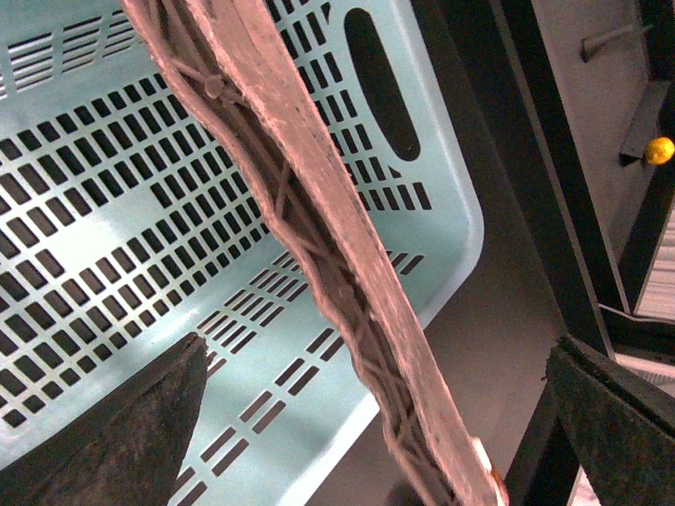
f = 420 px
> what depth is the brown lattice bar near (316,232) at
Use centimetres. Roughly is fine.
It's about 8 centimetres away.
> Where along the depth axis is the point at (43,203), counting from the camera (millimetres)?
Roughly 301 millimetres from the viewpoint.
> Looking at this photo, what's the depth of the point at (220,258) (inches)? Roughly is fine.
It's about 15 inches away.
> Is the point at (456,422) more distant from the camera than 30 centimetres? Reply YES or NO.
NO
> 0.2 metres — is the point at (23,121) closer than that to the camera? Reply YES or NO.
NO
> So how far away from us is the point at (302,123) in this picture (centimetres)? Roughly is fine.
It's 8 centimetres away.
